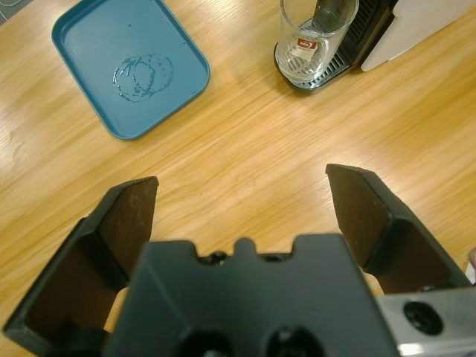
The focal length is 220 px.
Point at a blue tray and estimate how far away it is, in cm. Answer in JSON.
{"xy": [136, 63], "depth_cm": 32.2}
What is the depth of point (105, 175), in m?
0.316
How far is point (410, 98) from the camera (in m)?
0.295
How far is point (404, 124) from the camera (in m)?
0.293
